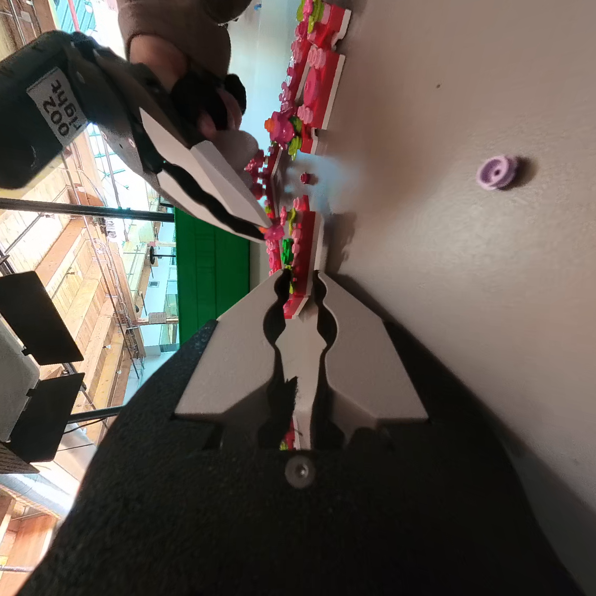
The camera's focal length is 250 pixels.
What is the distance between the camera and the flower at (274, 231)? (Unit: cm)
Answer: 18.5 centimetres
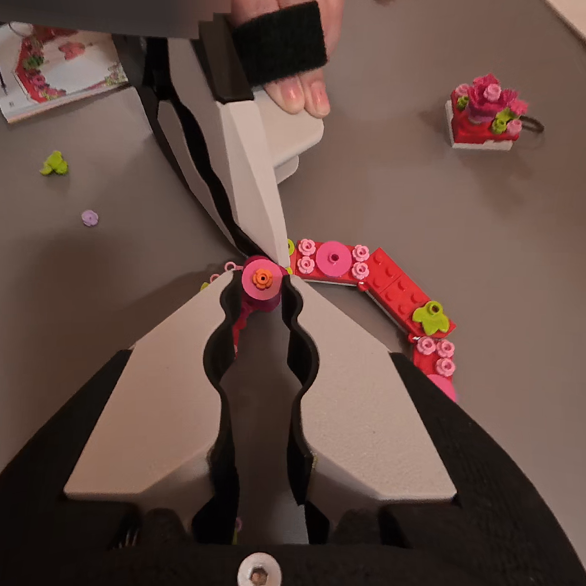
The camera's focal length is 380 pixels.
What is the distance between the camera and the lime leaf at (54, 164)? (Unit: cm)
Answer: 19.3 centimetres
